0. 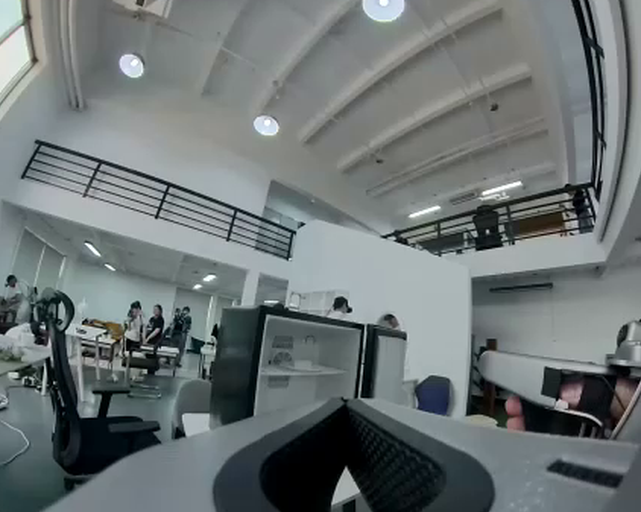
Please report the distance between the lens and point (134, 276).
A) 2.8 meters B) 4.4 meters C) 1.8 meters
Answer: B)
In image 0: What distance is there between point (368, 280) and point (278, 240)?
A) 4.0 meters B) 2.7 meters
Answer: B)
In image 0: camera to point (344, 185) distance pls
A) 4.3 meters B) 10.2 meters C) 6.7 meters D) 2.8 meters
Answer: C)
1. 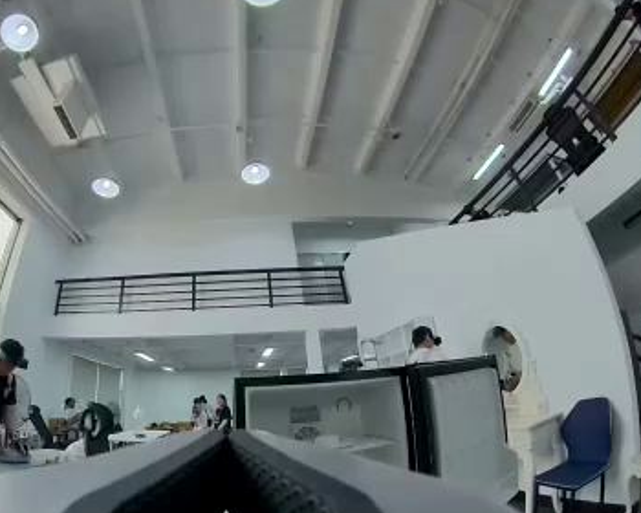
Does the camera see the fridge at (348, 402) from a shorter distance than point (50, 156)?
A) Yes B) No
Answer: A)
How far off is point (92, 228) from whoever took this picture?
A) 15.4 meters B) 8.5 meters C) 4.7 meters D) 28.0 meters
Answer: C)
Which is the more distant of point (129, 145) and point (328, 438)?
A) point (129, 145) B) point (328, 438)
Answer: A)
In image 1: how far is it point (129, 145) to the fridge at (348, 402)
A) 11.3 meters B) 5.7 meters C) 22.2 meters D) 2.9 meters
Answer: B)
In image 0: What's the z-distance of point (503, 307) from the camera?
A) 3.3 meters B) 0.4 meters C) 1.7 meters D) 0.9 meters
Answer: A)
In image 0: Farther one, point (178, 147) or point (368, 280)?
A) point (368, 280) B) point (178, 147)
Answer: B)
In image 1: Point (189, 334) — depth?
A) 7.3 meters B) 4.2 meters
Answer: B)
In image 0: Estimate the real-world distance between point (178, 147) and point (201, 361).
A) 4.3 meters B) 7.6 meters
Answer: A)
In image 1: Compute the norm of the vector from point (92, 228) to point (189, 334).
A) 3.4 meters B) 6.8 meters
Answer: A)
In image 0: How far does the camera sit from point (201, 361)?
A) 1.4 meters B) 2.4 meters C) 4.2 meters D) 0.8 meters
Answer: C)
